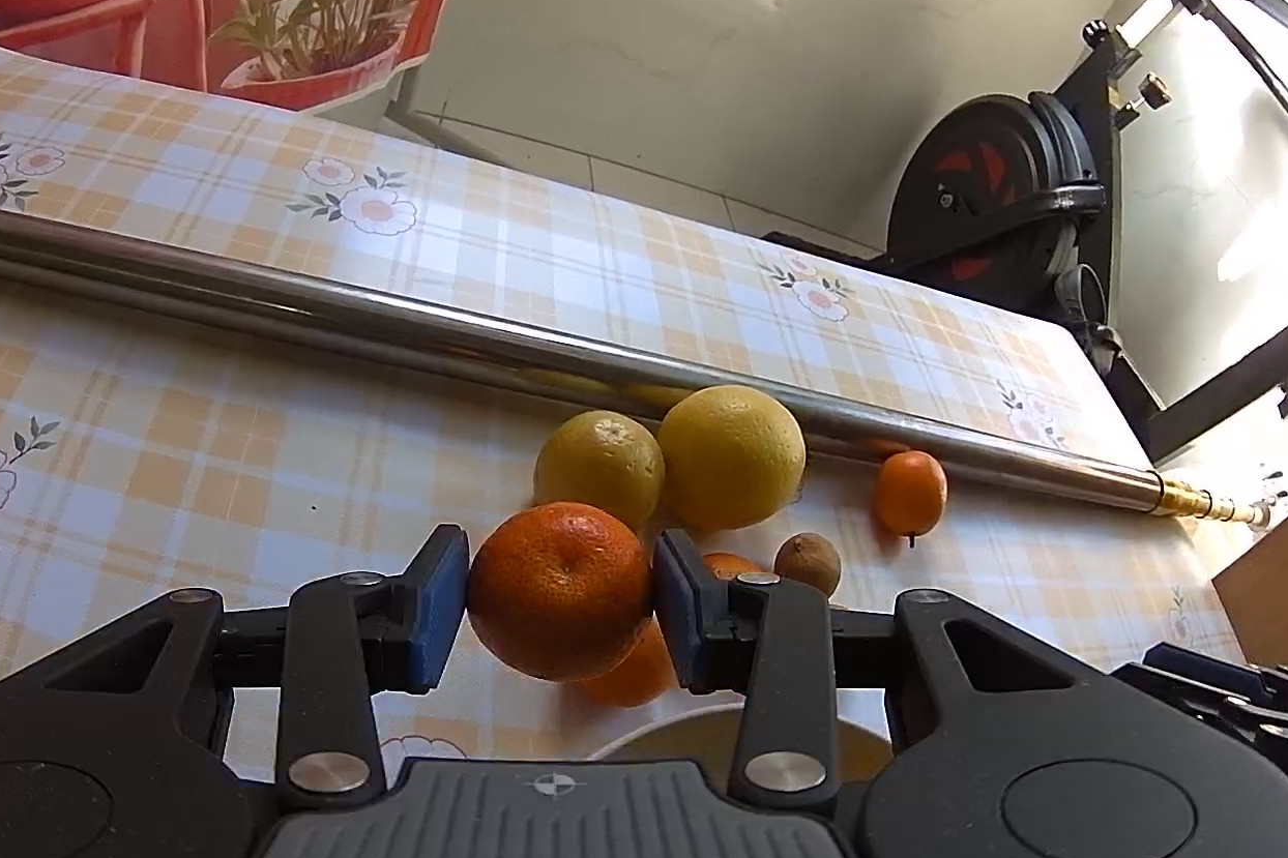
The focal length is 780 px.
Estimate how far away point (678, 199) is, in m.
1.51
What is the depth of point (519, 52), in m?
1.30
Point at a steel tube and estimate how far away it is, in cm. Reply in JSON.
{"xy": [147, 275], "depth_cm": 26.6}
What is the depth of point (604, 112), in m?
1.40
